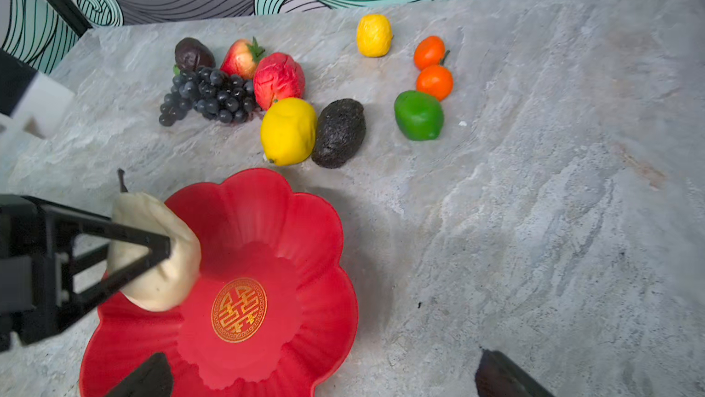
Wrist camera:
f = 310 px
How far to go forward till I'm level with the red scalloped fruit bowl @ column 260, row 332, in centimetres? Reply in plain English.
14.9 cm along the approach axis.
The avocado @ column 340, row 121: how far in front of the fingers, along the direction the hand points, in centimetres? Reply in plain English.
Approximately 28.1 cm.
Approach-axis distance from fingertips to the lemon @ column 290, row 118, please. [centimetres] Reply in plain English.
29.5 cm forward.
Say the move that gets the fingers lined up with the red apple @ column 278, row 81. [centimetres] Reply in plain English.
5.2 cm left and 2.6 cm up in the end effector's frame.
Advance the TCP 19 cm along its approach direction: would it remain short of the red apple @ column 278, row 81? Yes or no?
yes
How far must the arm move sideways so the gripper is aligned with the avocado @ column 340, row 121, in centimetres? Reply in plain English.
2.3 cm right, more or less.
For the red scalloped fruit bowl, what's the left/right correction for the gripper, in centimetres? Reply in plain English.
Probably 5.8 cm left.
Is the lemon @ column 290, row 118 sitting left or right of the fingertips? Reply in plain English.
Left!
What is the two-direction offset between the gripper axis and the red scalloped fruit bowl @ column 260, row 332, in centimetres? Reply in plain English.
To center the red scalloped fruit bowl @ column 260, row 332 on the tool axis, the gripper moves 5.8 cm left and 16.1 cm down.
